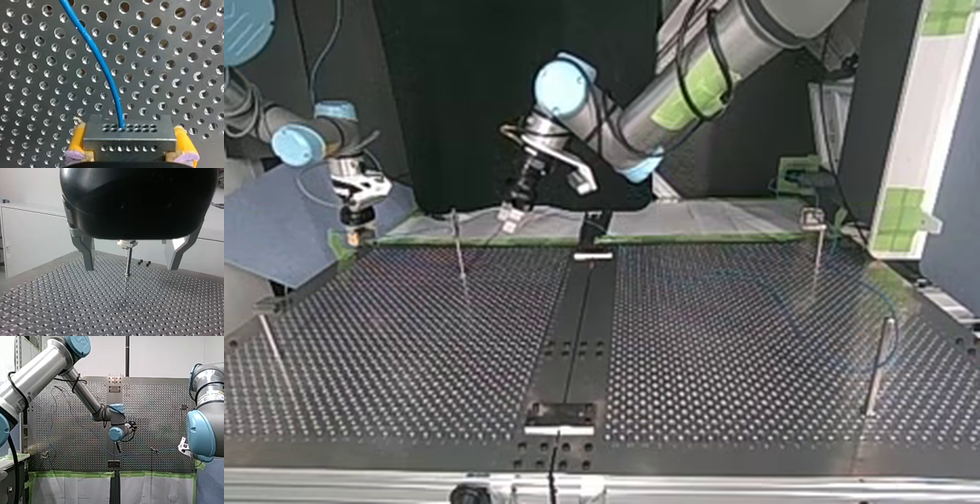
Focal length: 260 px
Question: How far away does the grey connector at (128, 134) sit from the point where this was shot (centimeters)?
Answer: 11.4

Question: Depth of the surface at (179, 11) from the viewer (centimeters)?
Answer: 21.1

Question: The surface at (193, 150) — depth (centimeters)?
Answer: 11.6

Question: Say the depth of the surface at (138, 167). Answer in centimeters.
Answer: 8.2

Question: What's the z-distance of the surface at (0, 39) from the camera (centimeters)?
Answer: 23.8

